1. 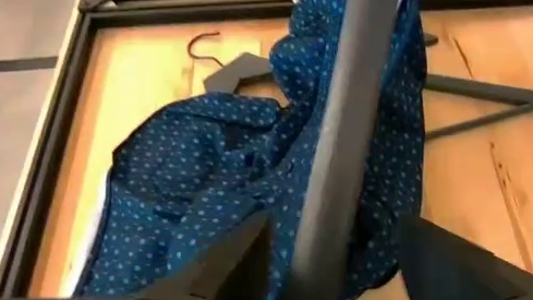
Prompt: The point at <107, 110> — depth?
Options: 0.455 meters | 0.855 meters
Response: 0.455 meters

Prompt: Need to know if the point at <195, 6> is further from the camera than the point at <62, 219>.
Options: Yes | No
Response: Yes

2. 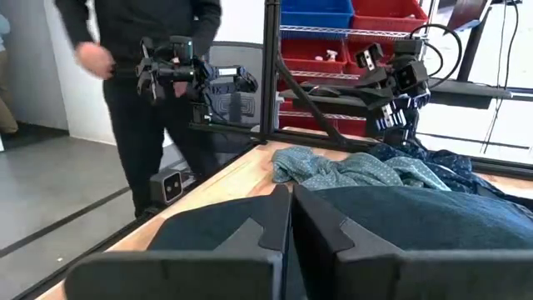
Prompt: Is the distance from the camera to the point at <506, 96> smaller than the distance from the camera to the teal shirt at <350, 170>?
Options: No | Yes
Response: No

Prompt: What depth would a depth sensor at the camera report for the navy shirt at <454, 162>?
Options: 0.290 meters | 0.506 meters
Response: 0.506 meters

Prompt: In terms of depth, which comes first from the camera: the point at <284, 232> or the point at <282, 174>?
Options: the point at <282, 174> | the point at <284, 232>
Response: the point at <284, 232>

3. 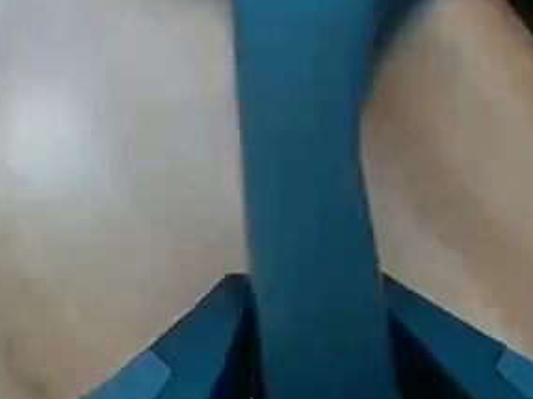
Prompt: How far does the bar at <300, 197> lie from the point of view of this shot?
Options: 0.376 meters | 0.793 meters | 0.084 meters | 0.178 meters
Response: 0.084 meters

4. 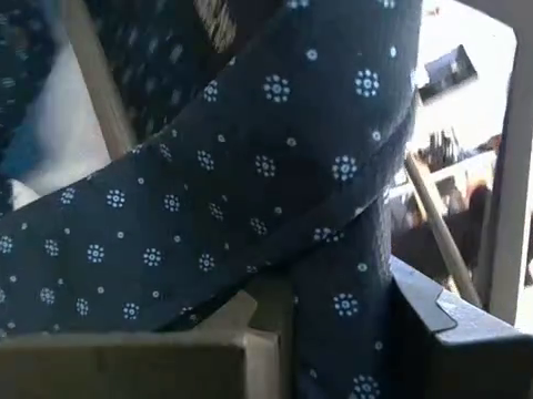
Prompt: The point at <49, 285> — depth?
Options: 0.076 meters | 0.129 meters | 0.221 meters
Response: 0.129 meters

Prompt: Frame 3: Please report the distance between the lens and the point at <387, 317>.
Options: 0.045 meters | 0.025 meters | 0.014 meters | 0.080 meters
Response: 0.080 meters

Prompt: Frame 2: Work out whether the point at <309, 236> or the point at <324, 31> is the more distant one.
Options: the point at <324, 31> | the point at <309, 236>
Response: the point at <324, 31>

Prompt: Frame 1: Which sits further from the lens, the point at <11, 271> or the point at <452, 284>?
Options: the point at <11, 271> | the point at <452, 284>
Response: the point at <11, 271>

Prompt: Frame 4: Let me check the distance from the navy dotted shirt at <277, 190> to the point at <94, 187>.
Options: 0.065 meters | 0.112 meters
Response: 0.065 meters

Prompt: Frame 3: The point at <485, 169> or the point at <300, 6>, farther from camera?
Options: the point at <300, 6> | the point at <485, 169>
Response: the point at <485, 169>

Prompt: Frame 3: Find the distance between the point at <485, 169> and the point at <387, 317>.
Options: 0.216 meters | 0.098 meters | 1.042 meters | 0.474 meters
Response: 0.098 meters

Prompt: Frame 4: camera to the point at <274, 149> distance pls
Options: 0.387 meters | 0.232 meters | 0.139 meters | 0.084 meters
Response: 0.084 meters

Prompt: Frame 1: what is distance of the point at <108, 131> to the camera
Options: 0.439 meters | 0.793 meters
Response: 0.439 meters

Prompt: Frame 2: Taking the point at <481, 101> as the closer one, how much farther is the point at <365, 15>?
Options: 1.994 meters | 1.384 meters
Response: 1.384 meters

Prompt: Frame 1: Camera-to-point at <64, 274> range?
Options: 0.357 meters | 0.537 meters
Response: 0.357 meters

